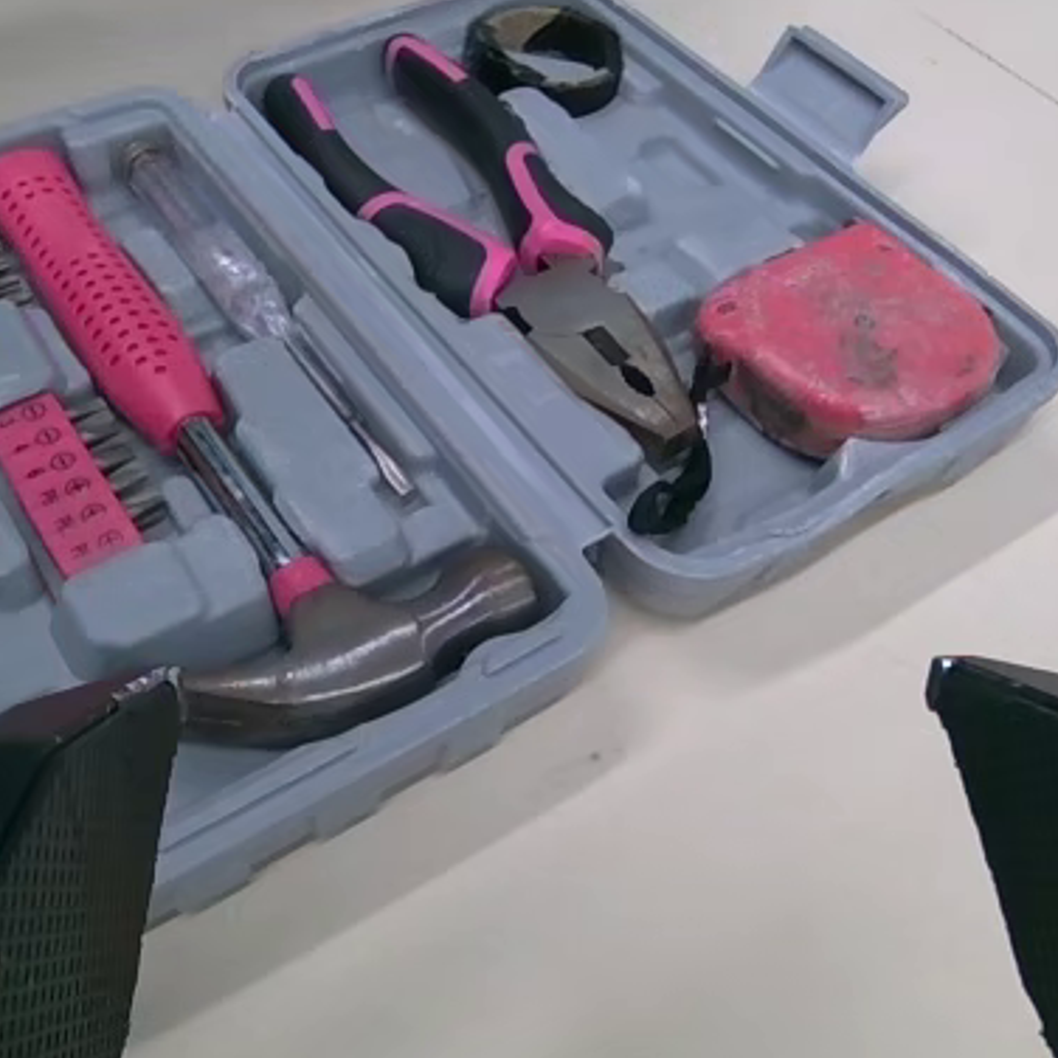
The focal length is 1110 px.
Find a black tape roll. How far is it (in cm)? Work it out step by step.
Pixel: (533, 29)
Edge pixels: (468, 30), (621, 77)
Size in the image = √((621 − 468)² + (77 − 30)²) = 160 px
Real size ≈ 4.6 cm
Depth = focal length × real size / size in the image = 1110 × 4.6 / 160 = 31.9 cm
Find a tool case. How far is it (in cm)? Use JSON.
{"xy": [713, 175], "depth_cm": 29.0}
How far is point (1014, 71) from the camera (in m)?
0.350
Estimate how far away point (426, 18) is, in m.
0.320
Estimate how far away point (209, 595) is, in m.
0.206
